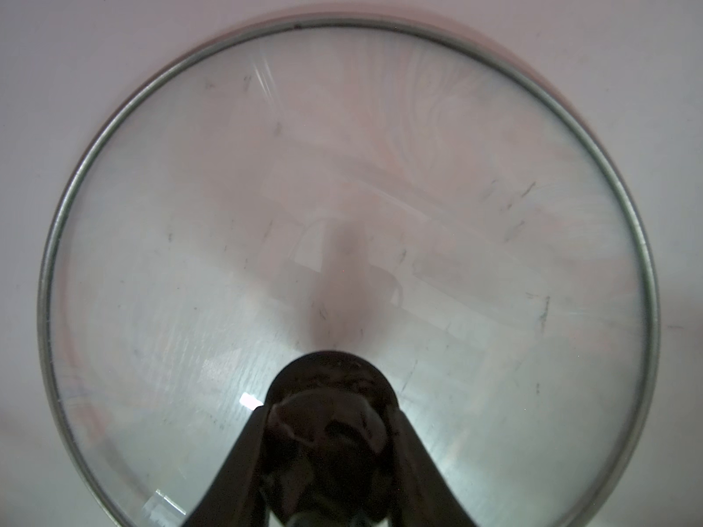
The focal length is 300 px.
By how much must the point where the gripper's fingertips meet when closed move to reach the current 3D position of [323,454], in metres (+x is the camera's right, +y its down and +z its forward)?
(-0.001, -0.005, -0.022)

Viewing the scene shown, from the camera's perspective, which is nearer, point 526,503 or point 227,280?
point 227,280

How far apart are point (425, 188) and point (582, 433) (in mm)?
119

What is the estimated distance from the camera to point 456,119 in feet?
0.35

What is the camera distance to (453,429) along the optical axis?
0.435ft

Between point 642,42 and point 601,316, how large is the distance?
0.09 meters

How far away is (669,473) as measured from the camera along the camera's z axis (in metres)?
0.14

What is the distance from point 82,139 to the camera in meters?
0.11

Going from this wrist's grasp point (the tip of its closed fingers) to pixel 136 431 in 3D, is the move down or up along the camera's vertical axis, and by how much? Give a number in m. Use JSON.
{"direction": "down", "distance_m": 0.026}

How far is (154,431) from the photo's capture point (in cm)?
13.5

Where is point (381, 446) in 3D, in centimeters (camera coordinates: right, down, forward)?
(0.7, 4.4, 7.8)

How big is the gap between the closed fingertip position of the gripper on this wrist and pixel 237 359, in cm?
5.4

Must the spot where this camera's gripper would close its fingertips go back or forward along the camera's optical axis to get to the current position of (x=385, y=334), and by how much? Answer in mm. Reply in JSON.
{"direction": "forward", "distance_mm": 27}

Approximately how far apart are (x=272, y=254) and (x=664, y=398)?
6.60 inches

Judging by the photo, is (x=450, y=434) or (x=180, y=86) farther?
(x=450, y=434)

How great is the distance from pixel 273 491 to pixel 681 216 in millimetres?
159

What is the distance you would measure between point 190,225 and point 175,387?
2.78 inches

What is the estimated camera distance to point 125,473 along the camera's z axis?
5.56 inches

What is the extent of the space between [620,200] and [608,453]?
0.329 ft

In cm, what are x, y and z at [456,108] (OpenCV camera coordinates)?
(3.6, -5.1, 10.5)

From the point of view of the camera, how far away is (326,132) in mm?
106

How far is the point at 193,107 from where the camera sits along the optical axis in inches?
4.10

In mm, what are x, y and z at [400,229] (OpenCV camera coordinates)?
(18, -12, 114)

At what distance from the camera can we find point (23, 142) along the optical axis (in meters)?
0.11

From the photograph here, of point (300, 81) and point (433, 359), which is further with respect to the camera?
point (433, 359)
